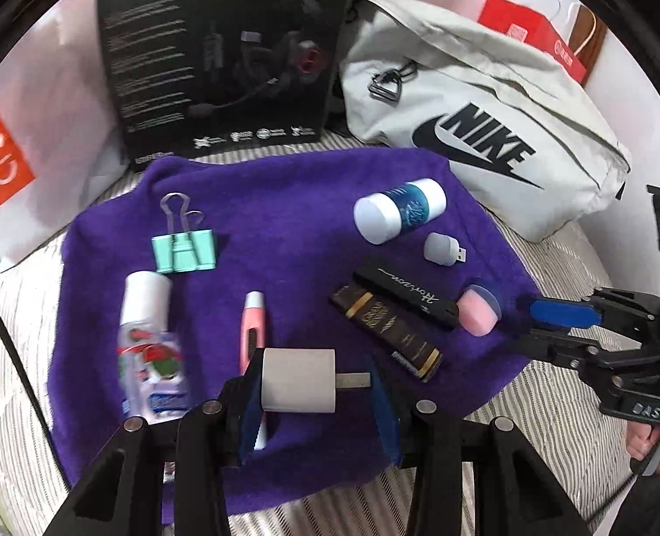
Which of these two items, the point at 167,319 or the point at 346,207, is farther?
the point at 346,207

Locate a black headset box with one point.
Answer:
[221, 65]

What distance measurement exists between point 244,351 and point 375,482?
0.359ft

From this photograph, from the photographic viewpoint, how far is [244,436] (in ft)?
0.220

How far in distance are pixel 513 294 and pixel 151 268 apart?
0.912 ft

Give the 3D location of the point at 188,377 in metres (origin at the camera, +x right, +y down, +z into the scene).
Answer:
(-0.081, 0.062, 0.131)

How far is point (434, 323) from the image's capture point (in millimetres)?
174

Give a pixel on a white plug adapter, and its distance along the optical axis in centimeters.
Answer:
[298, 386], 9.3 centimeters

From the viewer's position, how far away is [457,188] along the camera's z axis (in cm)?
22.5

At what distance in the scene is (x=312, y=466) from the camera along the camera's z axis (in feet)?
0.379

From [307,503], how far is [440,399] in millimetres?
98

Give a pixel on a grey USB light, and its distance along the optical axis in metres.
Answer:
(443, 249), 0.191 metres

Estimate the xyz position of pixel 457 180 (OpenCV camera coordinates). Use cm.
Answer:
(12.2, -8.5, 22.9)

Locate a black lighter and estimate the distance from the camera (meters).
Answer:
[406,298], 0.171 meters

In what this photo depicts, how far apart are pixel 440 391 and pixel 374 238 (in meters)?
0.116

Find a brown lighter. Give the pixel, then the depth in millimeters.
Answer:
(386, 329), 155 millimeters

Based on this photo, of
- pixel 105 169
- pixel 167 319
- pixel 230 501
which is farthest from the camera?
pixel 105 169

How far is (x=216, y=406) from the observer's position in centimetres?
7.3

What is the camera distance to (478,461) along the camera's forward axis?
60mm

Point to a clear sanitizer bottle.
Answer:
(148, 342)

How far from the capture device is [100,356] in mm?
116

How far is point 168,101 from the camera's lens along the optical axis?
174 mm

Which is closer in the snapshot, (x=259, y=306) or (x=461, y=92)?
(x=259, y=306)
